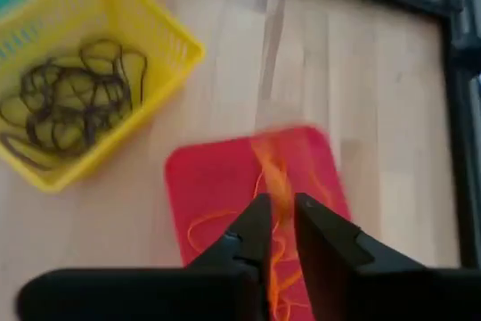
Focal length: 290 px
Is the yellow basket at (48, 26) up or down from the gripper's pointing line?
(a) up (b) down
a

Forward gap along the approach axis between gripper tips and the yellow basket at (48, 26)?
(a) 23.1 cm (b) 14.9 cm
b

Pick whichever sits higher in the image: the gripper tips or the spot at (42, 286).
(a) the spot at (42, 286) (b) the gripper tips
b

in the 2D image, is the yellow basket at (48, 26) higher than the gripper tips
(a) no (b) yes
b

